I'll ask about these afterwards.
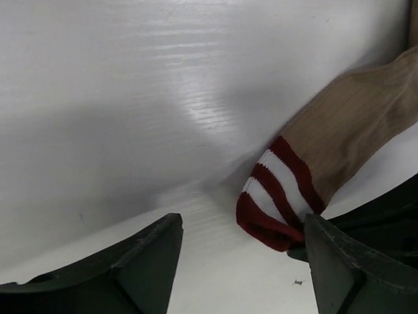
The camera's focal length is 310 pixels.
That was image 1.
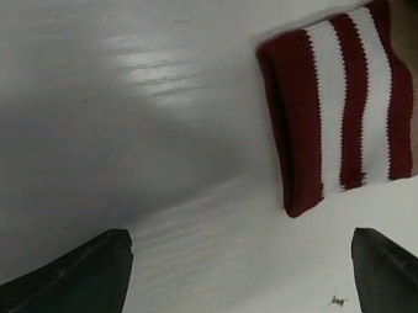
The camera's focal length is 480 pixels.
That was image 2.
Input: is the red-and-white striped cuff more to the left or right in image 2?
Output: right
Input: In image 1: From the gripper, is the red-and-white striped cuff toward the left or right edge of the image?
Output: right
